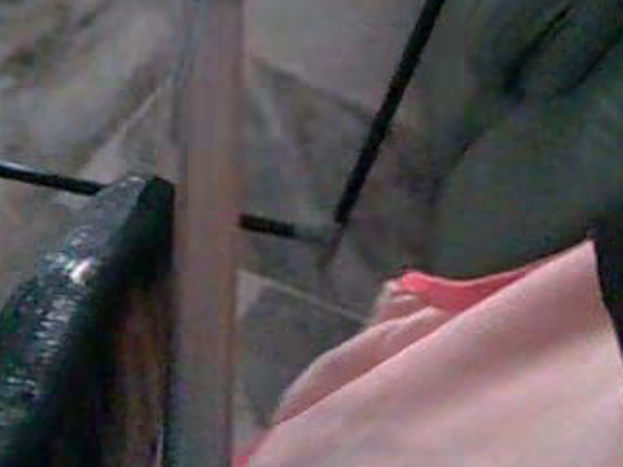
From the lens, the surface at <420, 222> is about 95.3 cm away.
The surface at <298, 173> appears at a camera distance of 95.4 cm.
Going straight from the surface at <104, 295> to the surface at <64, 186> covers 79.8 cm.
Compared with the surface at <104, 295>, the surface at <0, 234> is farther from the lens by 75.0 cm.
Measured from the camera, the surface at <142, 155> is 89.9 cm away.
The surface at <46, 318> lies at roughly 6.7 cm from the camera.
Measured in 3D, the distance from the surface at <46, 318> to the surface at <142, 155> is 85.5 cm.
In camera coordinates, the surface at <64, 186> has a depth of 83.0 cm.
